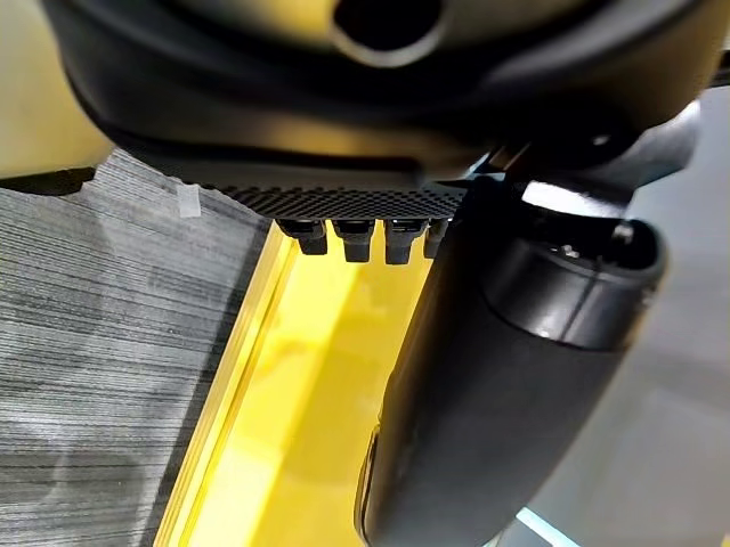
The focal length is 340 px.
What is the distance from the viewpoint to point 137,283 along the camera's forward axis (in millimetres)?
438

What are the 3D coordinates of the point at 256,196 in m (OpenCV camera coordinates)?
(-0.028, -0.020, 0.076)

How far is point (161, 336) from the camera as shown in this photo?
0.47 metres

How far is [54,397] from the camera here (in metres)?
0.42

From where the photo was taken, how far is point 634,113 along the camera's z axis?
47mm

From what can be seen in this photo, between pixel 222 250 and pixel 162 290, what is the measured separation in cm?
9.2

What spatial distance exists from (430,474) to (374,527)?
0.103 feet

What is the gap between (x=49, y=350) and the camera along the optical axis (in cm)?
40.4

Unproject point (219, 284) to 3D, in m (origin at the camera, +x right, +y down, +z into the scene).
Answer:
(-0.237, -0.003, 0.501)

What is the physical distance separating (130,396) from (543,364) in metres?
0.57

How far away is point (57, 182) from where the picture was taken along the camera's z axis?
14.0cm

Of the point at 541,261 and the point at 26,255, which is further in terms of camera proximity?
the point at 26,255

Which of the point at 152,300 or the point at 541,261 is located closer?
the point at 541,261

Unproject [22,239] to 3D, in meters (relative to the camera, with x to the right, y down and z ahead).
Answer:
(-0.389, -0.050, 0.368)

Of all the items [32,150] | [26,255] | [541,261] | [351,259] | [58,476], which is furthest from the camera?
[58,476]

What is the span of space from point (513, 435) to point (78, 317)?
0.52 meters

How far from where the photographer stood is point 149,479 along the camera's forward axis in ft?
1.69

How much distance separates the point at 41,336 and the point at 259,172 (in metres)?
0.51

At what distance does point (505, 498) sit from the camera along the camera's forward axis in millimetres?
75

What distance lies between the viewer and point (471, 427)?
68mm

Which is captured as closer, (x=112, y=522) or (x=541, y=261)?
(x=541, y=261)

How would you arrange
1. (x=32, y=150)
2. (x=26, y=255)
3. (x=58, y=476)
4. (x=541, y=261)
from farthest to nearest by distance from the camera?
(x=58, y=476) → (x=26, y=255) → (x=32, y=150) → (x=541, y=261)

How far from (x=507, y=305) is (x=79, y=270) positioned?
0.51 m
